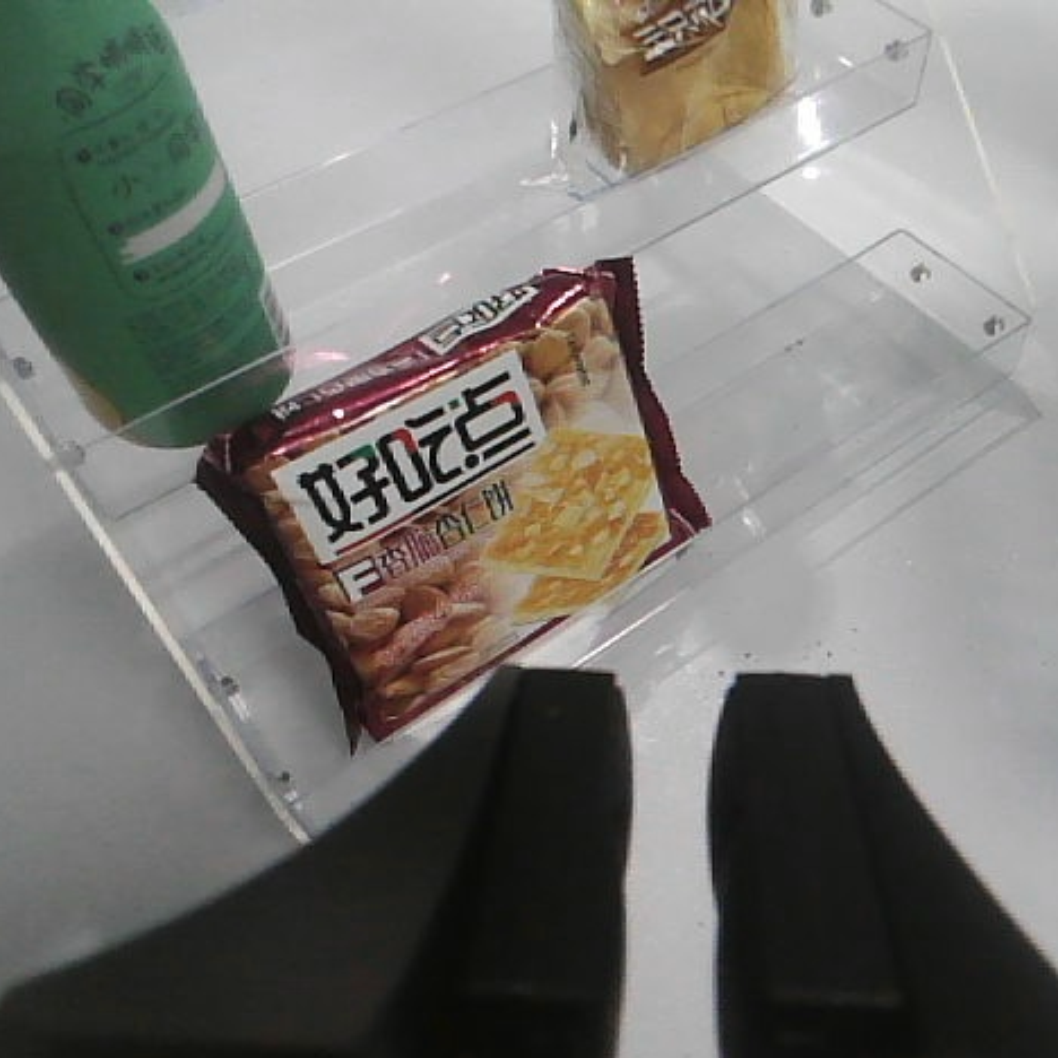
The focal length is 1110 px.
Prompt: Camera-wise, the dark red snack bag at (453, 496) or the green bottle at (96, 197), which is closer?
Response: The green bottle.

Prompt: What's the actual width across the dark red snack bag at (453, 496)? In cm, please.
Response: 13.3 centimetres.

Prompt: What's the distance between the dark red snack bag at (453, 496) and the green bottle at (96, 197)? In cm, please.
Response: 12.2 centimetres.

